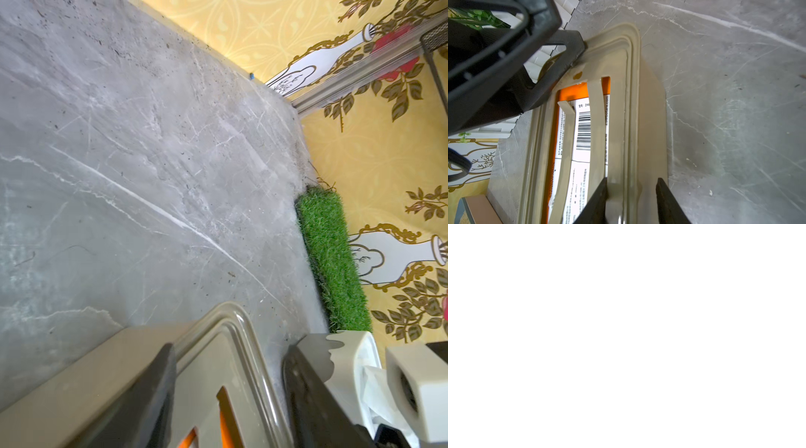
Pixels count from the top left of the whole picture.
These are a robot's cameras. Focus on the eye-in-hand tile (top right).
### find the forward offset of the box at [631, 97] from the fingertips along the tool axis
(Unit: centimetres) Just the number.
2.3

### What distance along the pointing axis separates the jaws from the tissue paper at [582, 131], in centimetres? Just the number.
3.6

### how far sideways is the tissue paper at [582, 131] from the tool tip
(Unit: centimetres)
4.7 to the left

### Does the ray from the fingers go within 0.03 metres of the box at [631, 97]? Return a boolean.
false

